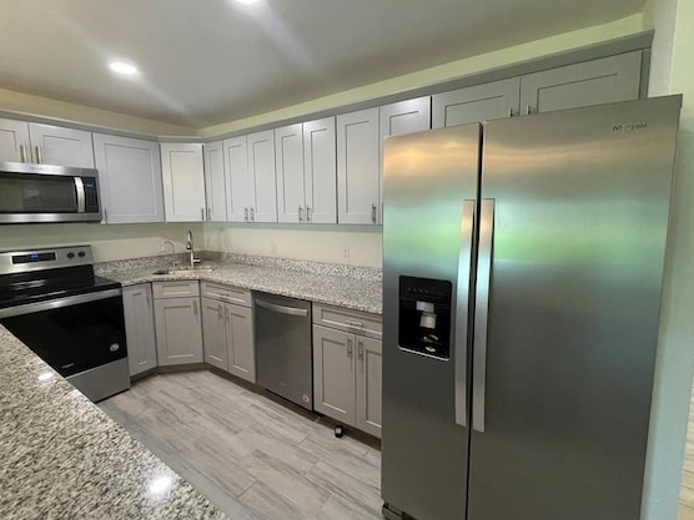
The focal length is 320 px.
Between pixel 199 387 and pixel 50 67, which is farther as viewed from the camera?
pixel 199 387

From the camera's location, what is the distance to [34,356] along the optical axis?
1291mm

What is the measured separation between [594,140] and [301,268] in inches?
102

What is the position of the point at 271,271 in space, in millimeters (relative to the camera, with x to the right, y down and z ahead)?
(-791, 108, 3338)

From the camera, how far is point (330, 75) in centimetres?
236

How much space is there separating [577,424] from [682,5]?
1.55 meters

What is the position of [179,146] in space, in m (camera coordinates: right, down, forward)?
(-1.81, -1.23, 3.37)

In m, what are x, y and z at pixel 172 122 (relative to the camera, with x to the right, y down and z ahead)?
(-2.00, -1.59, 3.59)

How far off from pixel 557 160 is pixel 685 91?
53 cm

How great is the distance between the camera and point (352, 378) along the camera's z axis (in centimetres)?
220

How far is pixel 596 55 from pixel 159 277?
355 cm

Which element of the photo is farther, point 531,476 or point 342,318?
point 342,318

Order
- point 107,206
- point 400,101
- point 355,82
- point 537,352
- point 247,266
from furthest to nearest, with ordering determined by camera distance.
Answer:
point 247,266, point 107,206, point 355,82, point 400,101, point 537,352

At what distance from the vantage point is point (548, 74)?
1638mm

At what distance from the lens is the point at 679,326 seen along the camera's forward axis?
122cm

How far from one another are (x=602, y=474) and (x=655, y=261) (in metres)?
0.79

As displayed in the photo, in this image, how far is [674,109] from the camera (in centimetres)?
96

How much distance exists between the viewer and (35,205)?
2.51m

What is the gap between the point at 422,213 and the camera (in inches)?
55.6

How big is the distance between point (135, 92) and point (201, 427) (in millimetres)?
2744

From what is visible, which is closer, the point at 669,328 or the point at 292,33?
the point at 669,328

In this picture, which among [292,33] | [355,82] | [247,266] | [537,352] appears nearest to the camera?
[537,352]

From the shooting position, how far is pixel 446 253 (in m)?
1.37
